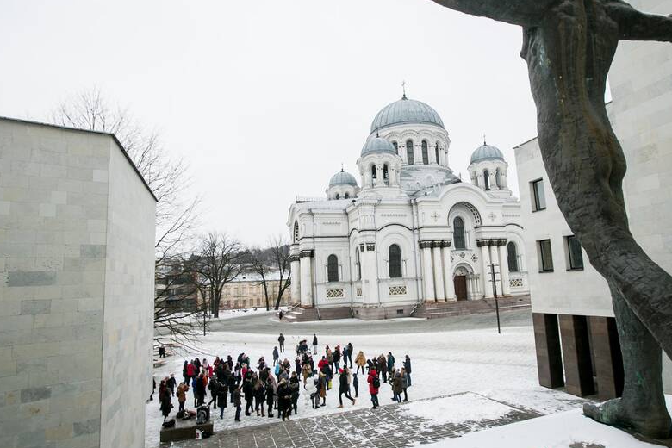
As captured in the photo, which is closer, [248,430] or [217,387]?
[248,430]

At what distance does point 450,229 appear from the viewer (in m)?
38.7

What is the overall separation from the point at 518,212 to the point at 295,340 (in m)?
25.9

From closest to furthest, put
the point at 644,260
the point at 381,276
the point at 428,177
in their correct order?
the point at 644,260 → the point at 381,276 → the point at 428,177

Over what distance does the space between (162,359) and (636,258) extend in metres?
26.7

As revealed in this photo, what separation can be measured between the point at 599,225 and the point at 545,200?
34.8 ft

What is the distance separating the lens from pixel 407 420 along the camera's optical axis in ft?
32.9

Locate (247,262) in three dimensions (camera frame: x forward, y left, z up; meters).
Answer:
(70.15, 13.98, -6.22)

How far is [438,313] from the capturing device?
3551 centimetres

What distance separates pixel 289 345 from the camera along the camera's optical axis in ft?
88.4

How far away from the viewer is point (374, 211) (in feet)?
127

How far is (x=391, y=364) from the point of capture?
14.8 metres

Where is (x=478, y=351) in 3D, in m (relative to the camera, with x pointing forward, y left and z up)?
(19.43, -6.72, -6.01)

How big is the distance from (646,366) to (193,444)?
33.4 feet

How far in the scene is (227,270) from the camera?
179 ft

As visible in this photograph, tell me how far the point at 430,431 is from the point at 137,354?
672 cm

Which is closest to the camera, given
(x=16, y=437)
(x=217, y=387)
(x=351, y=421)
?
(x=16, y=437)

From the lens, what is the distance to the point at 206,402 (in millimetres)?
15760

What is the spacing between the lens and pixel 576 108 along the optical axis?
3.59 meters

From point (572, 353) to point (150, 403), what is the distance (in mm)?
14070

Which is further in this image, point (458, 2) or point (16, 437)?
point (16, 437)

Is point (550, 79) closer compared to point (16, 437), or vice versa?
point (550, 79)

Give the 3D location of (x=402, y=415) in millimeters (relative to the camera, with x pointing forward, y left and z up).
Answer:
(10471, -1687, -4760)
